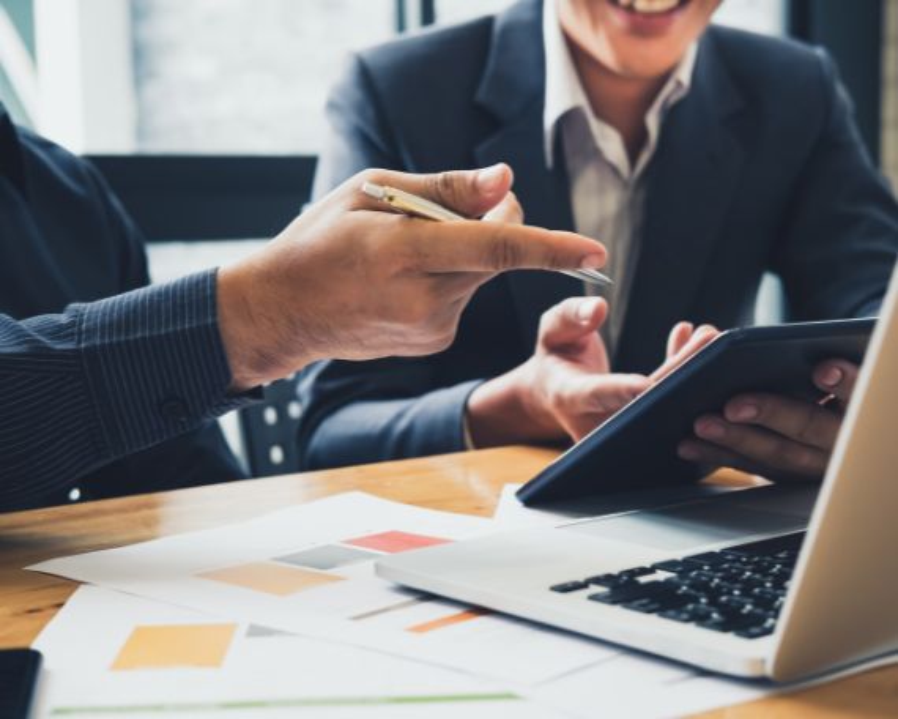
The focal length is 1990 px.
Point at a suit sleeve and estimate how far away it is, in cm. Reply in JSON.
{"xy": [377, 385], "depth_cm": 161.5}
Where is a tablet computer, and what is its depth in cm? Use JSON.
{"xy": [690, 398], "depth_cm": 104.2}
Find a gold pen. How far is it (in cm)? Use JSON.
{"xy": [448, 215], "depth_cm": 99.5}
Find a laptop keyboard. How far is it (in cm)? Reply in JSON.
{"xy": [705, 585], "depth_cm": 84.6}
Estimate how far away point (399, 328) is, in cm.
103.6
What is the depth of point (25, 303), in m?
1.338
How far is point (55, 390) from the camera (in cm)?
106.1
